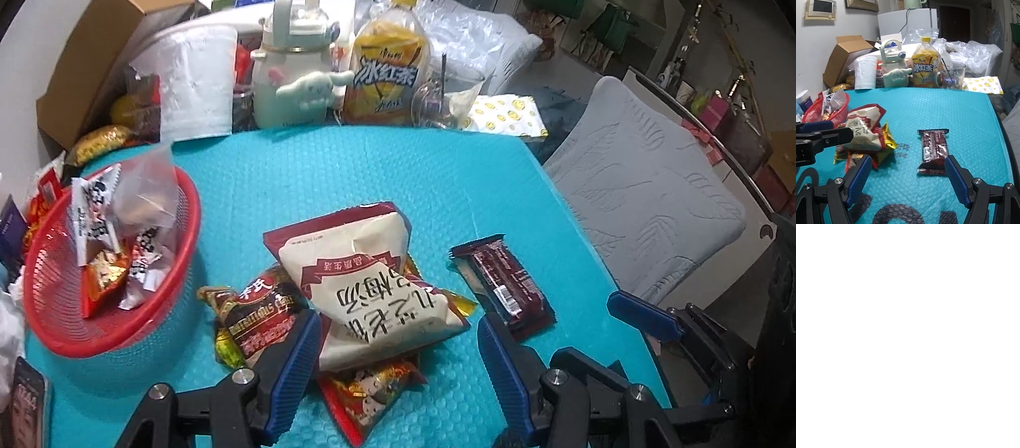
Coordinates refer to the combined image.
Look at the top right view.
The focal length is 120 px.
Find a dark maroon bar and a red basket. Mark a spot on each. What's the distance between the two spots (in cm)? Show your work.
Dark maroon bar: at (934, 149), depth: about 21.1 cm
Red basket: at (840, 112), depth: about 28.1 cm
Offset across the image: about 23.8 cm
Depth offset = 28.1 - 21.1 = 7.0 cm
Total distance = sqrt(offset across the image^2 + depth offset^2) = sqrt(23.8^2 + 7.0^2) = 24.8 cm
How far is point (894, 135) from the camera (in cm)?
27.3
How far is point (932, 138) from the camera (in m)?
0.229
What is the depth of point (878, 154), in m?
0.210
